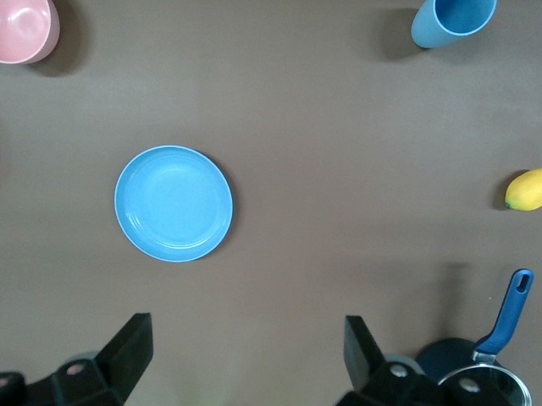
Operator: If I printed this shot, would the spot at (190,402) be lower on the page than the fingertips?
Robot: yes
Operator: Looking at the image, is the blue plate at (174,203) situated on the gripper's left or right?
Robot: left
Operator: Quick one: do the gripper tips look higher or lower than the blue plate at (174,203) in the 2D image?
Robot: lower
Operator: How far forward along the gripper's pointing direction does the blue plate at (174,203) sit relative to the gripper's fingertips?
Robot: 404mm
